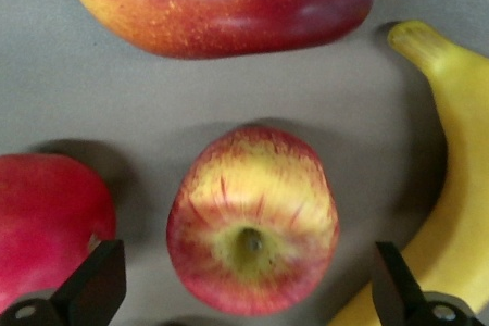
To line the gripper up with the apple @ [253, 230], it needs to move 2 mm right.
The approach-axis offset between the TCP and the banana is 21 mm.
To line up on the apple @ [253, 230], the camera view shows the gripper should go up.
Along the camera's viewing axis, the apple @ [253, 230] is 165 mm out.
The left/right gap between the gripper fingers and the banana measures 97 mm right.
